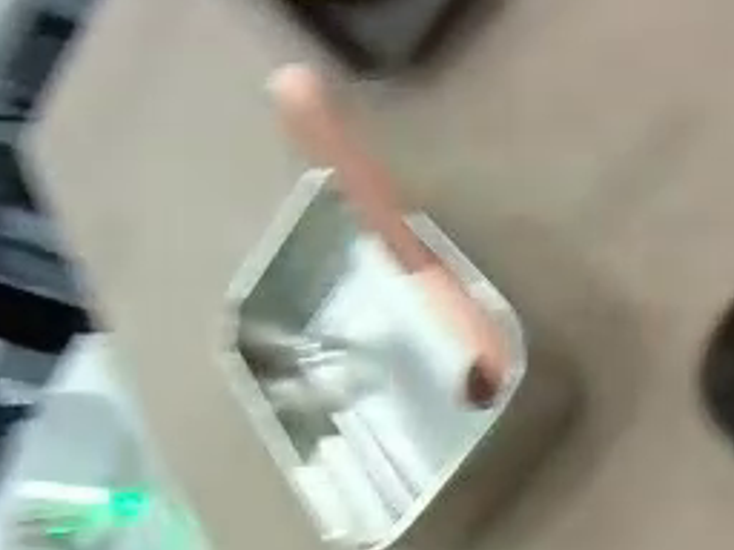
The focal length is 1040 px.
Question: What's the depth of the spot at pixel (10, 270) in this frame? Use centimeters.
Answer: About 209.6cm.

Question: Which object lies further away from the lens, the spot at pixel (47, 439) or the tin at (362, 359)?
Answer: The spot at pixel (47, 439).

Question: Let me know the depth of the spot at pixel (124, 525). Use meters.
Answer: About 0.912m.

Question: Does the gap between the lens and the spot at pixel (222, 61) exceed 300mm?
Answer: Yes.

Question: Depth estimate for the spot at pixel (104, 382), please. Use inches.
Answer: About 39.1in.

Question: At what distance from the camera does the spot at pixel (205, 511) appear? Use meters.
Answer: About 0.600m.

